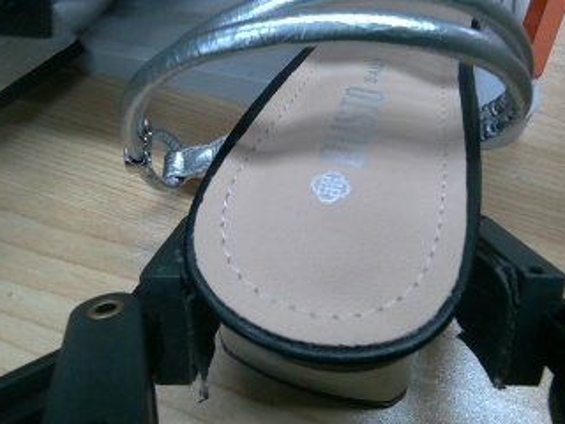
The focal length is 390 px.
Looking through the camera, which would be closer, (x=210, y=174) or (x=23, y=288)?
(x=210, y=174)

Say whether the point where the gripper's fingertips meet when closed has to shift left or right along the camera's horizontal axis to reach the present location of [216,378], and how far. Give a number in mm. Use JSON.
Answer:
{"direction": "left", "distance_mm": 31}

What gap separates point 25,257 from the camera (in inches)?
5.04

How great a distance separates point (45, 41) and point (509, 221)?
0.612ft

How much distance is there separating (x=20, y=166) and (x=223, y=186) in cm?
12.4

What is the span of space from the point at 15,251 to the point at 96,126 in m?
0.058

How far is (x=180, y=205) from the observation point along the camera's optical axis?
13.5 cm

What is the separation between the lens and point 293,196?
6.4 cm

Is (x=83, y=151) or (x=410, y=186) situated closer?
(x=410, y=186)

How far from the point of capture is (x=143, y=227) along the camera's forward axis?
131mm

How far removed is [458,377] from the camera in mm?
99

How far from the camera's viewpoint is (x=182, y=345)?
64 millimetres

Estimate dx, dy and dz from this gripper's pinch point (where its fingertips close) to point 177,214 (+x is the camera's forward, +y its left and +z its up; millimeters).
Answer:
(21, 50, 5)

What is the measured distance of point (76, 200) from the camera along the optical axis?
0.457ft

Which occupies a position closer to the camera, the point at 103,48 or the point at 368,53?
the point at 368,53

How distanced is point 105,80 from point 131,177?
62mm

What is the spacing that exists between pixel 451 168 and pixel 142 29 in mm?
151

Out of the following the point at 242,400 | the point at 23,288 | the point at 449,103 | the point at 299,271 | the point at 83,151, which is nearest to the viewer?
the point at 299,271

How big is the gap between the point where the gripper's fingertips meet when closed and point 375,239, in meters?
0.054

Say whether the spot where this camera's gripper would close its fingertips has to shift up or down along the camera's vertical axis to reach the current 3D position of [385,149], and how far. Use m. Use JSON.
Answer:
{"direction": "up", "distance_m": 0.018}

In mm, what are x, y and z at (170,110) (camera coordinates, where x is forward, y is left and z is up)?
(163, 47, 43)

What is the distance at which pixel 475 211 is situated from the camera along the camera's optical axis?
6.1 centimetres

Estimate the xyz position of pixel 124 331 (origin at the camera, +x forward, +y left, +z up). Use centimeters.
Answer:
(5.6, 2.2, -1.7)

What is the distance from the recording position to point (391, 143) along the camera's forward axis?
0.229ft

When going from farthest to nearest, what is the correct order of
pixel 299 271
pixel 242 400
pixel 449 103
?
1. pixel 242 400
2. pixel 449 103
3. pixel 299 271

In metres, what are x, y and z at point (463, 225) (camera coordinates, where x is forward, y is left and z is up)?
(0.059, -0.029, -0.002)

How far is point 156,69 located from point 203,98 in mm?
106
